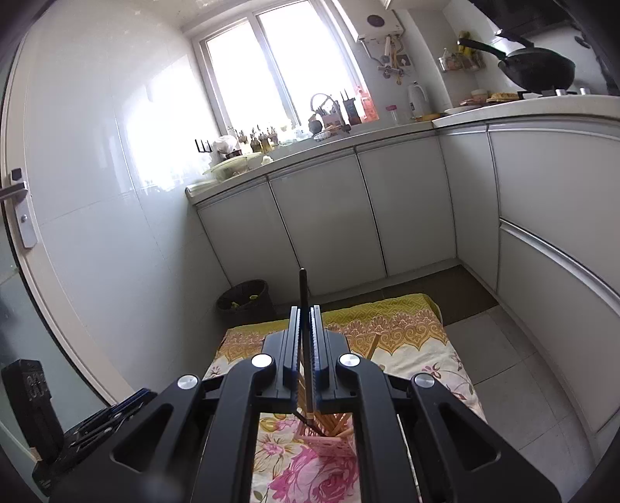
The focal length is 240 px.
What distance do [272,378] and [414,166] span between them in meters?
1.086

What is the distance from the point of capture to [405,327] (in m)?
0.514

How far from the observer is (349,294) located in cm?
121.7

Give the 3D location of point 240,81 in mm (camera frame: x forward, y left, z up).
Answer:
(1406, 496, 1328)

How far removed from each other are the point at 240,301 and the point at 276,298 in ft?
0.650

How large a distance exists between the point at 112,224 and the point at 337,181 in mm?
895

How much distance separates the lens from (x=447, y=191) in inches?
37.73

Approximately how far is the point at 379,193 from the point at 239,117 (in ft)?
4.039

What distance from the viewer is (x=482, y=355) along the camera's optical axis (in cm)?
62.2

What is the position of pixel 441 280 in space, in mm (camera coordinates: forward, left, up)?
(1099, -704, -129)

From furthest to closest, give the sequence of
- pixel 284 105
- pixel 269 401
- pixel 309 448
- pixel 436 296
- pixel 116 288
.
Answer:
pixel 284 105 → pixel 436 296 → pixel 116 288 → pixel 309 448 → pixel 269 401

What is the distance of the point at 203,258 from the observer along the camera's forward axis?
1072mm

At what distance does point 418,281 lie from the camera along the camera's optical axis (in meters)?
1.177

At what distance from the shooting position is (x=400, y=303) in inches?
23.55

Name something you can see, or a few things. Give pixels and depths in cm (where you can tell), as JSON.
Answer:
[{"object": "small pink perforated plastic basket", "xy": [335, 445], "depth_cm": 26.4}, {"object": "slim black chopstick", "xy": [302, 294]}, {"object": "floral rose-patterned cloth", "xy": [419, 348], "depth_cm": 44.4}]

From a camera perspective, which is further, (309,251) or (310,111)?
(310,111)

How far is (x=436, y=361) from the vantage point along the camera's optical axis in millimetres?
395

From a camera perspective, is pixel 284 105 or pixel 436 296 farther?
pixel 284 105
